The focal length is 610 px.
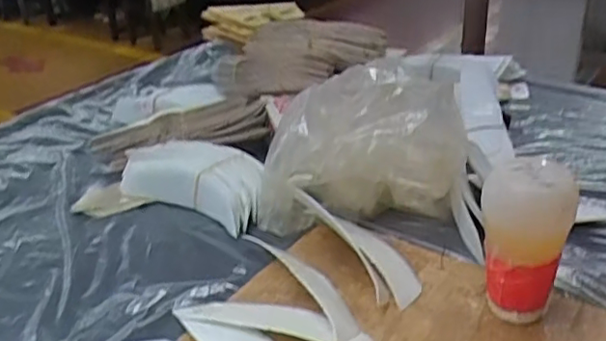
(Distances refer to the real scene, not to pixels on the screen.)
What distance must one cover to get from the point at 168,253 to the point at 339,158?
0.190 m

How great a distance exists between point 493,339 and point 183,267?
0.278m

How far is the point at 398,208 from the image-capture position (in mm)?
638

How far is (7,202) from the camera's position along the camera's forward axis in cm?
70.1

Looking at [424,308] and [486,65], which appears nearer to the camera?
[424,308]

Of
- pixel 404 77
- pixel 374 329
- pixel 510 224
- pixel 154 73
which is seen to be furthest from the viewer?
pixel 154 73

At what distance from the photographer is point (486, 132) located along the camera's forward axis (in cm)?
73.7

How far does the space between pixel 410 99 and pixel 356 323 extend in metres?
0.204

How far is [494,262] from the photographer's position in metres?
0.467

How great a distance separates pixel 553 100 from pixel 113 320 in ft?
2.288

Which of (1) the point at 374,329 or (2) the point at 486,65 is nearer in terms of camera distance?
(1) the point at 374,329

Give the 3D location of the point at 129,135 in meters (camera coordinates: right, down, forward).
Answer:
(-0.211, -0.043, 0.746)

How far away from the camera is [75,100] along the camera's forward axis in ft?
3.123

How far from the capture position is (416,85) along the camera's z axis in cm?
57.7

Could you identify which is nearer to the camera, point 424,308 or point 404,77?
point 424,308

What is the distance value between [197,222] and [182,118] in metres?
0.166

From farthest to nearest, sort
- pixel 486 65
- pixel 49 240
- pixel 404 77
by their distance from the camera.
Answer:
1. pixel 486 65
2. pixel 49 240
3. pixel 404 77

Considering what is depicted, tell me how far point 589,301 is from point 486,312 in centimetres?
8.8

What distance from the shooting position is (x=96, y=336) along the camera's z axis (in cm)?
49.7

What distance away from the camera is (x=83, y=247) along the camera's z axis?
0.610 metres

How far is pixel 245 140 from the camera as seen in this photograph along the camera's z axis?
2.542ft

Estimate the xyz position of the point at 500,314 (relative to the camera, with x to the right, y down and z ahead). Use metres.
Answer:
(0.158, 0.115, 0.491)

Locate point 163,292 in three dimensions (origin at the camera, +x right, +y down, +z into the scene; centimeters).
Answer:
(-12.2, 10.7, 53.9)
